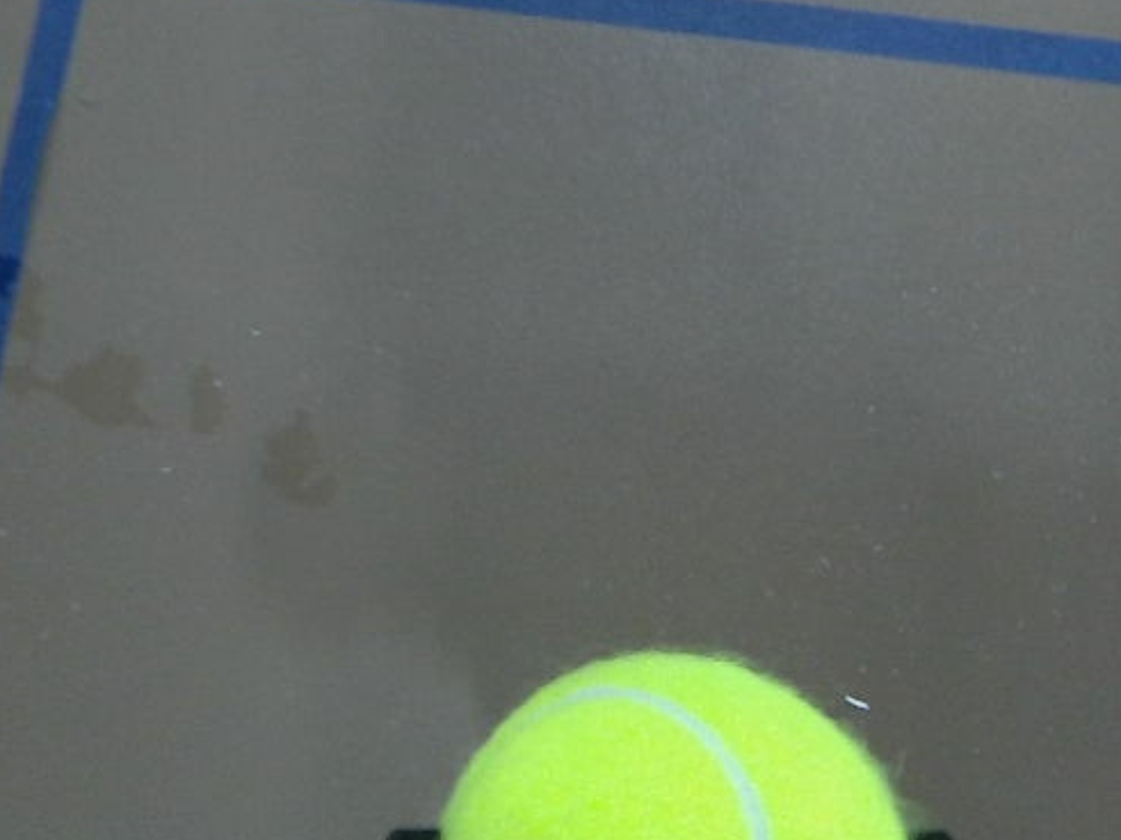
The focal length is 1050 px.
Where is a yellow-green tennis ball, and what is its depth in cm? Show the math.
Location: (647, 749)
Edge pixels: (478, 752), (866, 752)
Size in pixels = 866 - 478 = 388 px
Real size ≈ 5.2 cm
Depth = focal length · real size / size in pixels = 1050 · 5.2 / 388 = 14.1 cm
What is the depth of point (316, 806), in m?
0.234
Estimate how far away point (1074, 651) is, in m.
0.229
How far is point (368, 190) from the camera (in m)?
0.256
